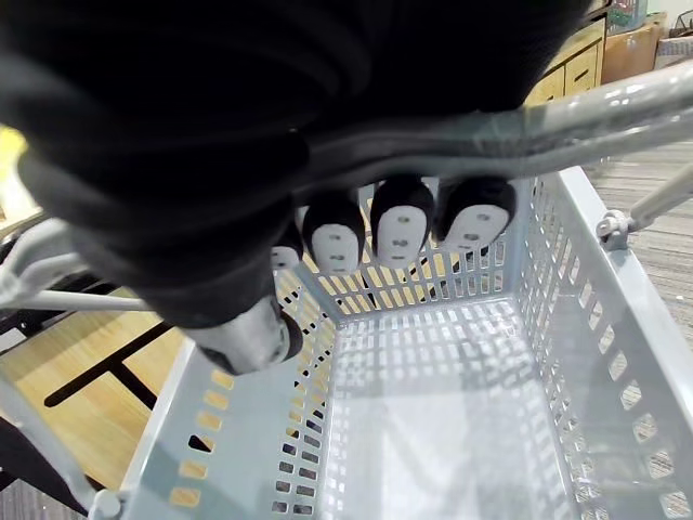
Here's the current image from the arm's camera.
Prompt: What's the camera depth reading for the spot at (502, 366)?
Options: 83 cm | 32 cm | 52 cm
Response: 32 cm

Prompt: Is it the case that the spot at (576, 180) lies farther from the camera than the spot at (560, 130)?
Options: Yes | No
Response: Yes

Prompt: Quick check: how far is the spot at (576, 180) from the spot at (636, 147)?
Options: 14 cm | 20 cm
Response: 14 cm

